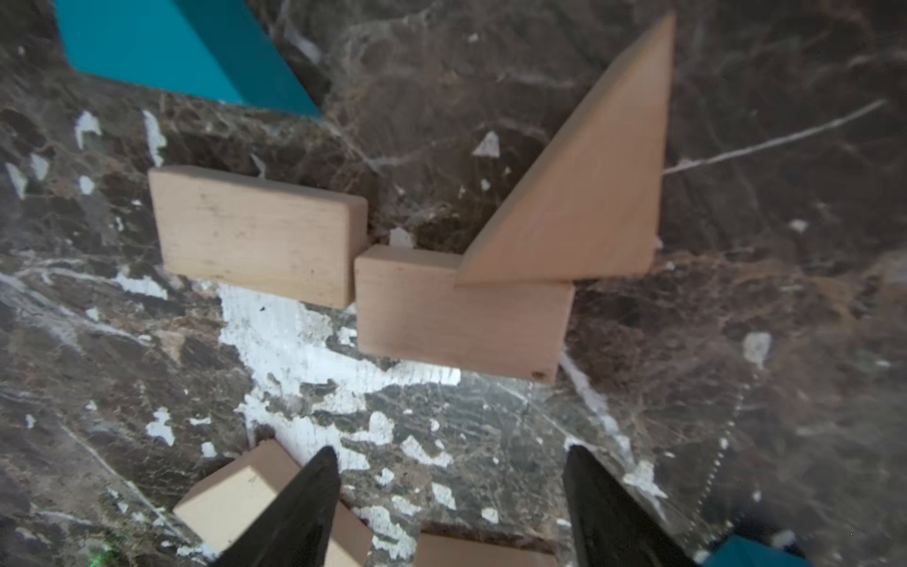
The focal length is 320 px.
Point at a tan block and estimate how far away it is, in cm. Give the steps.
Location: (269, 237)
Edge pixels: (155, 217), (358, 253)
Span in the image = √((358 - 155)² + (253 - 217)²) = 206 px
Real span ≈ 6.1 cm
Depth = focal length · real span / span in the image = 320 · 6.1 / 206 = 9.5 cm
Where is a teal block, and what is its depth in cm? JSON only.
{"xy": [196, 48], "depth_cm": 6.2}
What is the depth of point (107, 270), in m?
0.123
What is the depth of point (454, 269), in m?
0.085
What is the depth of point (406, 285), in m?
0.088
